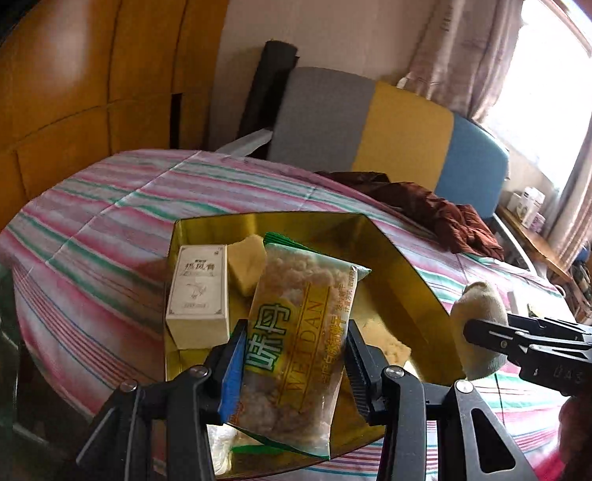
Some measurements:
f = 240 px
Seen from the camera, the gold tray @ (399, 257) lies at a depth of 0.295 metres.
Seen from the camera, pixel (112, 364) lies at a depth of 0.157 metres.
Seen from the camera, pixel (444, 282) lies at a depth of 0.354 metres.
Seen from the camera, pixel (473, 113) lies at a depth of 0.828 metres.
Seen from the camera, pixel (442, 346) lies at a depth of 0.220 metres.
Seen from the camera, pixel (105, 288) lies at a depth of 0.222 metres.
